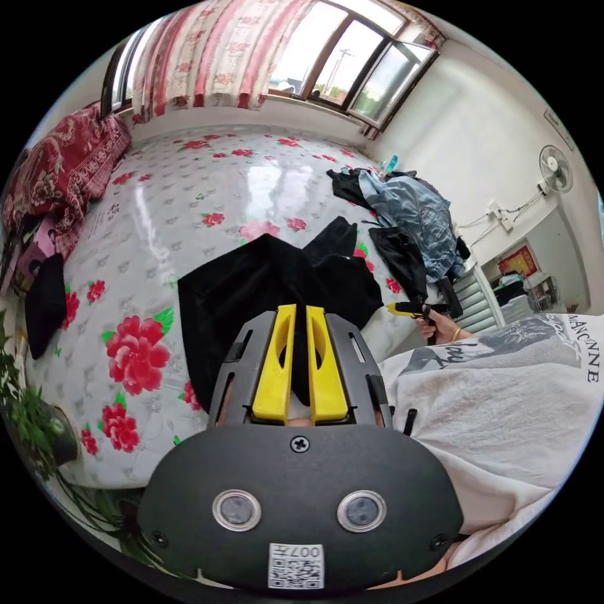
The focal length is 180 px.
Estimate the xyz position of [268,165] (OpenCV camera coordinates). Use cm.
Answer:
(-18.4, -73.8, 73.8)

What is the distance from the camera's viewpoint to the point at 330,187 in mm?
800

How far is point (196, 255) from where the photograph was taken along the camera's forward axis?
417 millimetres

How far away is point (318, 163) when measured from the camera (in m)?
0.930

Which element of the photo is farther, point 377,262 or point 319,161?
point 319,161

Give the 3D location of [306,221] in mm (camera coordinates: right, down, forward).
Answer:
(12, -317, 611)

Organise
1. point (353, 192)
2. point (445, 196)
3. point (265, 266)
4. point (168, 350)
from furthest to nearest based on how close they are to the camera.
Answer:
point (445, 196) > point (353, 192) > point (265, 266) > point (168, 350)

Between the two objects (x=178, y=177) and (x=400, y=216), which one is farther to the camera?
(x=400, y=216)

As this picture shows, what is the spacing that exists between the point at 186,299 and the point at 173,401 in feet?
0.747

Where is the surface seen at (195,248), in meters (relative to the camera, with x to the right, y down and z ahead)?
(-0.300, -0.161, 0.424)

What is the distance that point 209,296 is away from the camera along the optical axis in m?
0.371

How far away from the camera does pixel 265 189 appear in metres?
0.631

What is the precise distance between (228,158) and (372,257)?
88.1 cm

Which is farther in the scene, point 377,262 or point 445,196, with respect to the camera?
point 445,196

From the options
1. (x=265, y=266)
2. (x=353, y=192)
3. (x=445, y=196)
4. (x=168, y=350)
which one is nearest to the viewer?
(x=168, y=350)

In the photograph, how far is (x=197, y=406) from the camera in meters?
0.279

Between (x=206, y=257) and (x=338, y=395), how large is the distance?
484 millimetres

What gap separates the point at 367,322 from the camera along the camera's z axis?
0.492m

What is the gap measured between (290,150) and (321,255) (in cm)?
98.4

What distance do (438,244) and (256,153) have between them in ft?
3.592

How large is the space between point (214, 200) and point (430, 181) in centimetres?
192.2

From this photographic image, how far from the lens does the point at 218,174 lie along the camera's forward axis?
0.595m

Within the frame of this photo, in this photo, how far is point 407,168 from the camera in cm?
130.5
